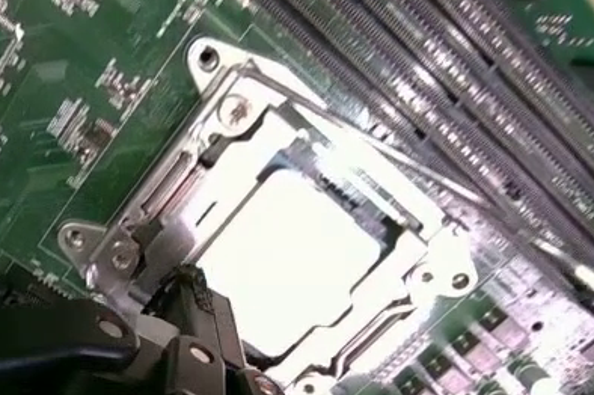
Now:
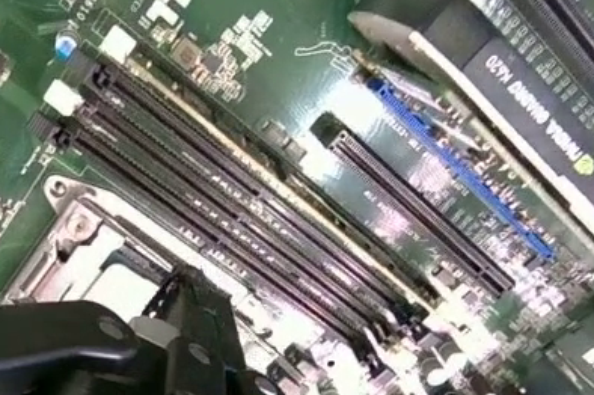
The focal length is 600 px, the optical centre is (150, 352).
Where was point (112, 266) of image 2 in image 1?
[274, 174]
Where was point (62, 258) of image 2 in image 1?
[206, 162]
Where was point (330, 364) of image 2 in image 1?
[537, 326]
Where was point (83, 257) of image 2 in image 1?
[236, 160]
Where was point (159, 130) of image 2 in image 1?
out of view
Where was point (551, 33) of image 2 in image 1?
out of view
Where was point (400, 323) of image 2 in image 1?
out of view
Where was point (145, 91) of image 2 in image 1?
out of view
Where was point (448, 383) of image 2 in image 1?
out of view
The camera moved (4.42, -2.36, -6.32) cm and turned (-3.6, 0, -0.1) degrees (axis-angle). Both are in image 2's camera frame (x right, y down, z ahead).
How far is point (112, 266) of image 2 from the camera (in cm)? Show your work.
In image 1: (274, 174)
Lens distortion: small
Without the rotation = (274, 174) rotated by (3.6, 0, 0.1) degrees = (277, 132)
Disparity in x = 277 - 112 = 165 px
Pixels from centre = 277 - 150 = 127 px
Depth = (focal length * move right - pixels from centre * move ahead) / disparity = (600 * 4.42 - 127 * (-6.32)) / 165 = (2652 - (-802.64)) / 165 = 3454.64 / 165 = 20.9 cm
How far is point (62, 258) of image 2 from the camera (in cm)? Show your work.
In image 1: (206, 162)
Lens distortion: small
Without the rotation = (206, 162) rotated by (3.6, 0, 0.1) degrees = (208, 120)
Disparity in x = 208 - 62 = 146 px
Pixels from centre = 208 - 150 = 58 px
Depth = (focal length * move right - pixels from centre * move ahead) / disparity = (600 * 4.42 - 58 * (-6.32)) / 146 = (2652 - (-366.56)) / 146 = 3018.56 / 146 = 20.7 cm
